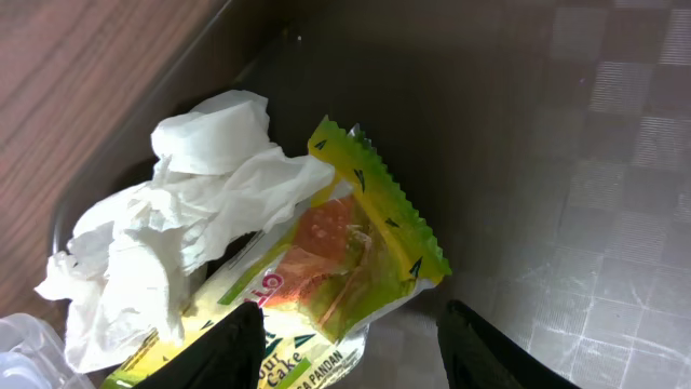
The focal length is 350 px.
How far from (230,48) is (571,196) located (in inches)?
4.68

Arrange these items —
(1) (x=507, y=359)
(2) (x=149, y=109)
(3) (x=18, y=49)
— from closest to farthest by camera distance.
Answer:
(1) (x=507, y=359)
(2) (x=149, y=109)
(3) (x=18, y=49)

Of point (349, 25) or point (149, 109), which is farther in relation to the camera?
point (149, 109)

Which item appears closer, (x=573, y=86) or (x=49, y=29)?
(x=573, y=86)

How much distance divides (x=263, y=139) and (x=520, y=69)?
7.7 centimetres

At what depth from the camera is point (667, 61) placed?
0.283 ft

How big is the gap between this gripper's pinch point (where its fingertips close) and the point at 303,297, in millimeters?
22

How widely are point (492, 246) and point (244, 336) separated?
0.246 ft

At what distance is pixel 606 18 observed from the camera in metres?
0.089

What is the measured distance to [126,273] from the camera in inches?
3.86

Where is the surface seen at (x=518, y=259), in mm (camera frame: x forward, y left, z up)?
(104, -51, -19)

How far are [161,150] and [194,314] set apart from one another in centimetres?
5.1

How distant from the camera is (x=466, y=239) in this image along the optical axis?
4.24 inches

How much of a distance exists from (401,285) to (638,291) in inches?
2.58

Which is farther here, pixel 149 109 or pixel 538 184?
pixel 149 109

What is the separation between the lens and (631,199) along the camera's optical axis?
3.66 inches

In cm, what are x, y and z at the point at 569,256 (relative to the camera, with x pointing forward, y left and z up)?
(9.9, -6.3, -1.8)

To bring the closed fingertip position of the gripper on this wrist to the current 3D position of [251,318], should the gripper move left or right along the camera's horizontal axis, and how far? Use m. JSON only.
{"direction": "left", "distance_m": 0.025}

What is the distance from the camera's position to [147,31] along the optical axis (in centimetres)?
13.4

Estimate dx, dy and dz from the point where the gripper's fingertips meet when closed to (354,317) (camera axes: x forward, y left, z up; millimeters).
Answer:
(9, -3, -3)

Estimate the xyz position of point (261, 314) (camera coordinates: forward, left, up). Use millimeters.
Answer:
(101, 25, -35)

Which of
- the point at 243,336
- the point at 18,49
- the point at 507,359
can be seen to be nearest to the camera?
the point at 507,359

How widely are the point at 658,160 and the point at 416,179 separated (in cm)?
6.2

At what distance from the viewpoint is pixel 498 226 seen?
0.342 feet

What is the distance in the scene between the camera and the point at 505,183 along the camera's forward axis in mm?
102

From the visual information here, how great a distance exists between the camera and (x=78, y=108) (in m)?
0.152

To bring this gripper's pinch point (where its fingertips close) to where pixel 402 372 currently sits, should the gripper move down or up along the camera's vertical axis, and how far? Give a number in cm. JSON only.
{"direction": "down", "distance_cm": 2.8}
